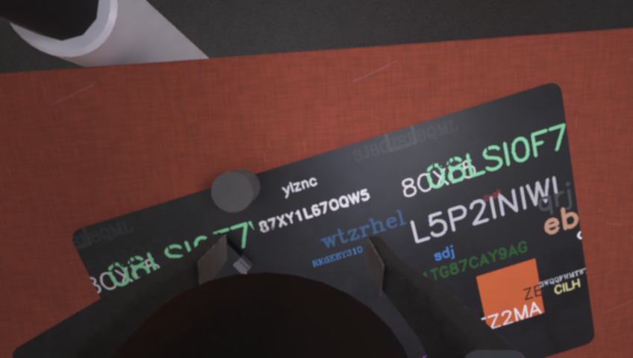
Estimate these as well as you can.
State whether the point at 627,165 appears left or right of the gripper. The answer is right.
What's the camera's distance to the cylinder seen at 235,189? About 19.7 cm from the camera.
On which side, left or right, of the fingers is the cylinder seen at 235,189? Left, judging by the image.
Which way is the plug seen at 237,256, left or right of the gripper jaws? Looks like left.
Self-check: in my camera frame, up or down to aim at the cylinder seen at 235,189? Up, in its own frame.
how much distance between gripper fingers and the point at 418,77 My estimate: 19.7 cm.
